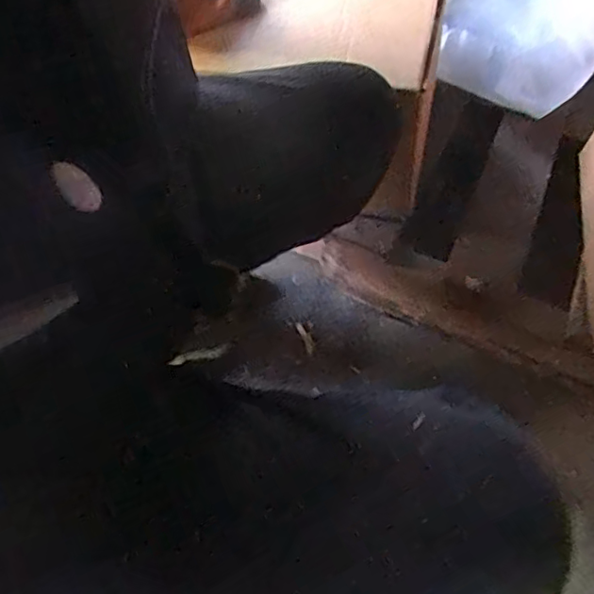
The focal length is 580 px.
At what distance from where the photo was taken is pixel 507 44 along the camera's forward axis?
2.750 ft

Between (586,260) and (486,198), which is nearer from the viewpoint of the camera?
(586,260)

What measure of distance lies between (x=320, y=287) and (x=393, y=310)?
0.380 feet

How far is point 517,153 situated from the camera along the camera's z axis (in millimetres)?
807

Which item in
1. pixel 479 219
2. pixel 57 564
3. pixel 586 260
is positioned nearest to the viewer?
pixel 57 564

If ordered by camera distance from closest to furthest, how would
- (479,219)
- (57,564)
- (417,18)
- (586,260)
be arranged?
(57,564) < (417,18) < (586,260) < (479,219)

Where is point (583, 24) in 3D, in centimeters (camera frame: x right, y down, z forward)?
(42.0, -39.9, 82.0)

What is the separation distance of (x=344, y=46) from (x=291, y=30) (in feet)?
0.208

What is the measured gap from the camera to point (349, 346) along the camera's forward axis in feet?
2.680

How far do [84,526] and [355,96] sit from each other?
1.370ft

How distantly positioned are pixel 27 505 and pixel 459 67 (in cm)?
80.5

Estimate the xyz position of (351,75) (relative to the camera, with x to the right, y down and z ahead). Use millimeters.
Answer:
(51, -210, 539)

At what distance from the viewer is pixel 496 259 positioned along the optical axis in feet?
2.455

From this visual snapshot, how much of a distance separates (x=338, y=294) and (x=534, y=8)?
21.07 inches

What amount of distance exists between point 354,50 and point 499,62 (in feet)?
1.158

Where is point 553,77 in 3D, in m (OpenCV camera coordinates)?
(0.367, -0.313, 0.804)

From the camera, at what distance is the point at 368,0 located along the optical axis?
2.034 ft

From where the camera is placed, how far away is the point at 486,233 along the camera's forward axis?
77.1 cm

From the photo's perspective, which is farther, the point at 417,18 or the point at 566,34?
the point at 566,34

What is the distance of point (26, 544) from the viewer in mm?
323

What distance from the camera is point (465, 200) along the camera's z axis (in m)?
0.800

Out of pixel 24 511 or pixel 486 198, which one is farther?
pixel 486 198

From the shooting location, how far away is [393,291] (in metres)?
0.749
